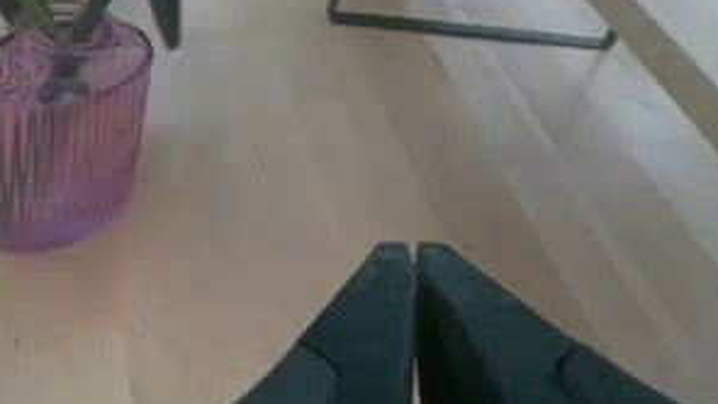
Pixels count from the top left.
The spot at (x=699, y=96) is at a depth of 21 cm.
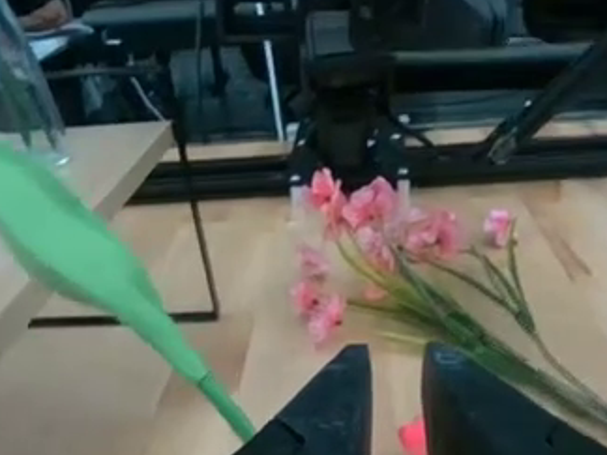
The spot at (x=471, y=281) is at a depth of 44 cm.
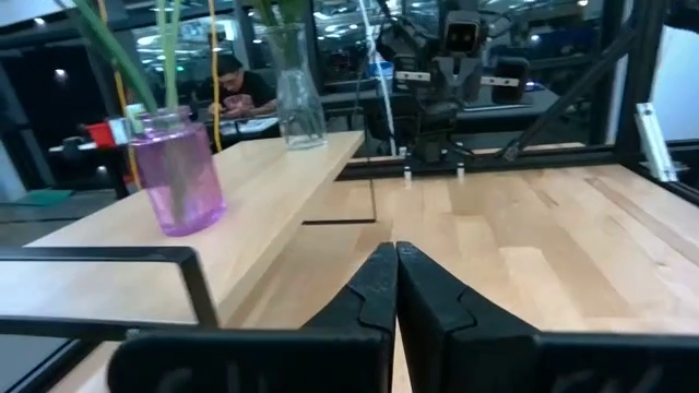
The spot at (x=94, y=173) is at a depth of 359 cm.
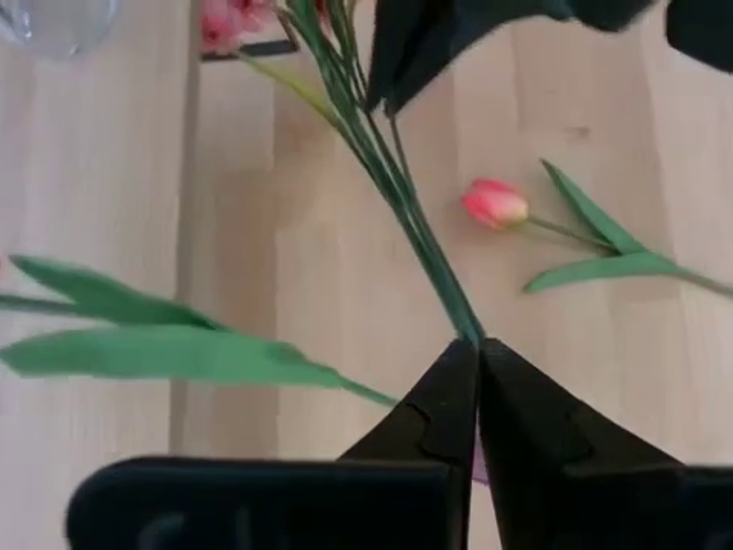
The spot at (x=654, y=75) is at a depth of 34 cm.
